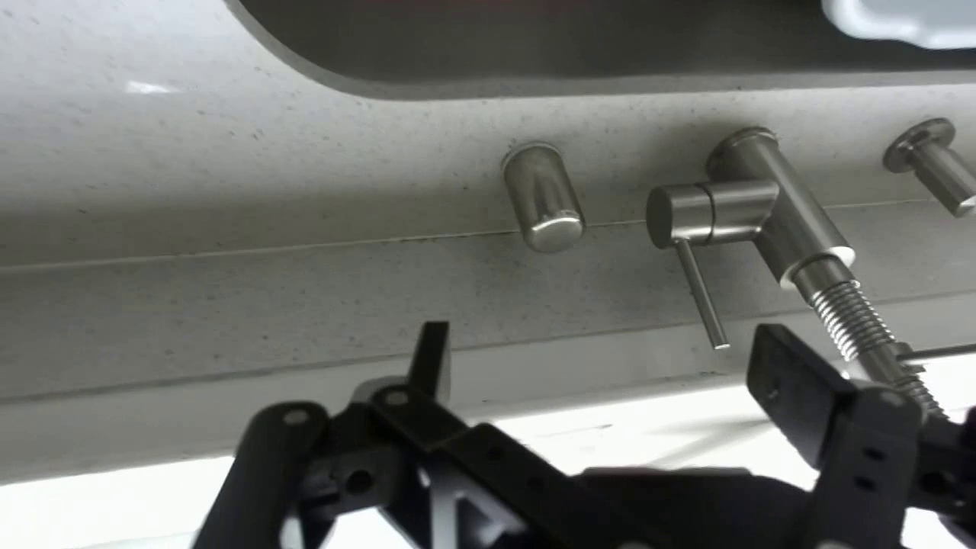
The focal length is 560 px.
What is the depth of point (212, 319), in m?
0.377
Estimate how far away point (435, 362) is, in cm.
13.0
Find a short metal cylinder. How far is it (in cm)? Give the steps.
Pixel: (544, 200)
Edges: (524, 145), (561, 249)
Size in pixels = √((561 - 524)² + (249 - 145)²) = 110 px
Actual size ≈ 7.8 cm
Depth = focal length × actual size / size in pixels = 560 × 7.8 / 110 = 39.7 cm
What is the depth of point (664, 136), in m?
0.403
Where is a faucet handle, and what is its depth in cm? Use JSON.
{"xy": [701, 293], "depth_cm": 35.6}
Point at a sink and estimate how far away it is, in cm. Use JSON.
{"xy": [473, 52], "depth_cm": 37.8}
